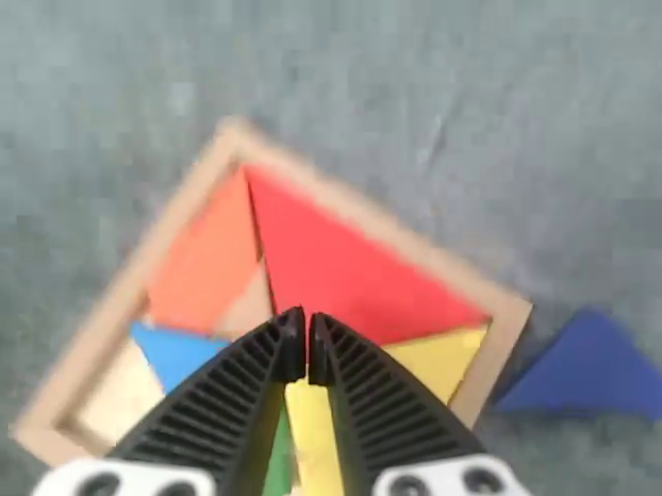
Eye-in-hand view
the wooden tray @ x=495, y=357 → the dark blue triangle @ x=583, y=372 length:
1.1 inches
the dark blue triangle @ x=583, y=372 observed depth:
6.0 inches
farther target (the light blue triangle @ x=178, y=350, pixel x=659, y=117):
Pixel x=659, y=117
